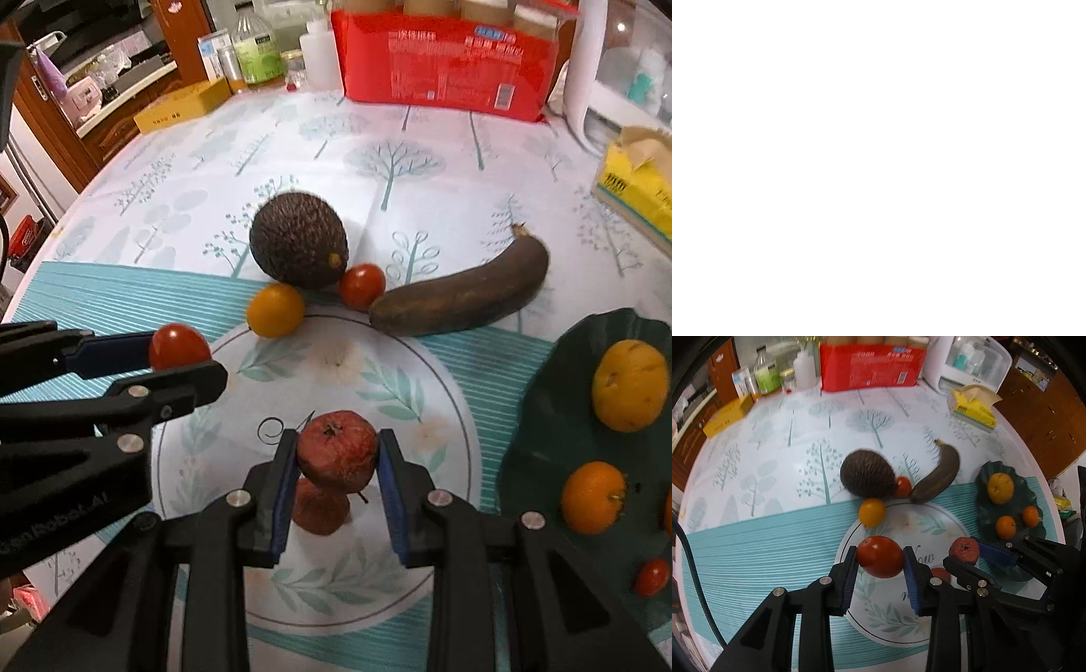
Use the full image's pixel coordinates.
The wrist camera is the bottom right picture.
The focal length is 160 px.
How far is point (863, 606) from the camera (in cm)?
16.3
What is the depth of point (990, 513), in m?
0.223
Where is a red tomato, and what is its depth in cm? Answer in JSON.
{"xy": [880, 555], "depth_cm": 10.6}
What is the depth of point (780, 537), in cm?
18.2
